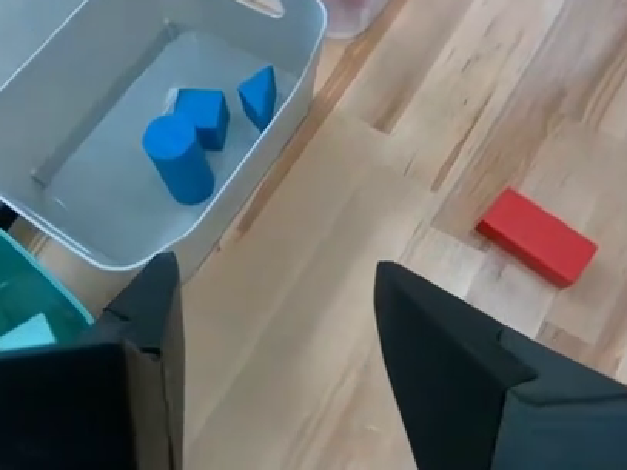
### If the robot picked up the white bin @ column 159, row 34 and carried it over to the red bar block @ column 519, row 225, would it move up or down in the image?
down

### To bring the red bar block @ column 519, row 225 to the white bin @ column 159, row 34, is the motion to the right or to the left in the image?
left

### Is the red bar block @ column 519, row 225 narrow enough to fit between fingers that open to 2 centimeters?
no

